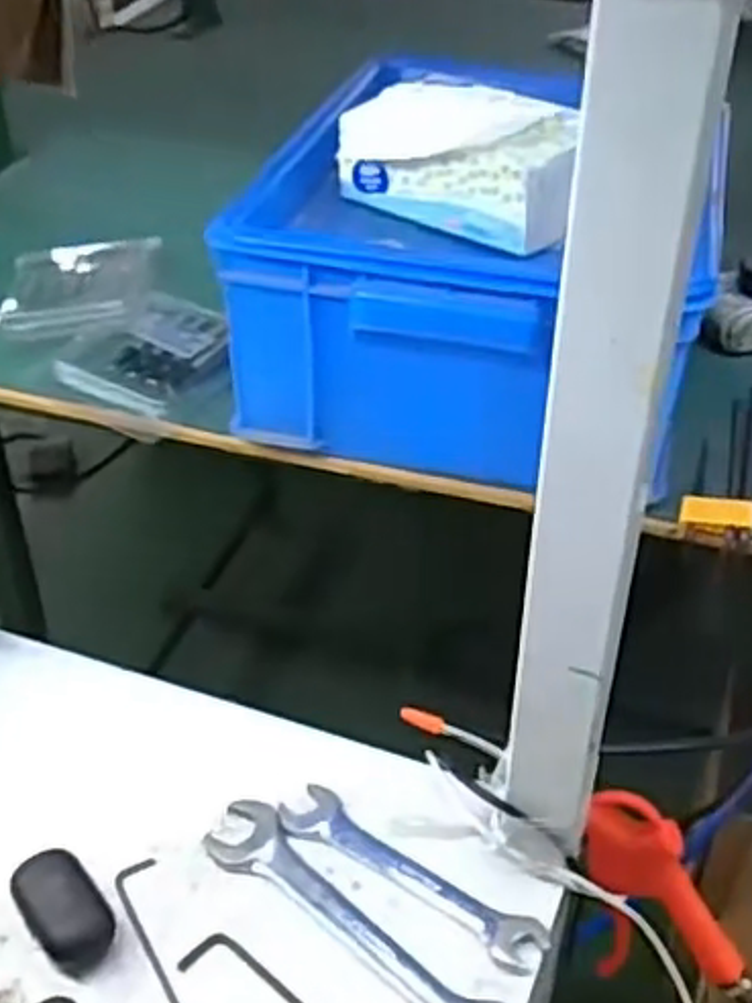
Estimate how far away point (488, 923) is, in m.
0.592
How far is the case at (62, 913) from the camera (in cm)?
56.3
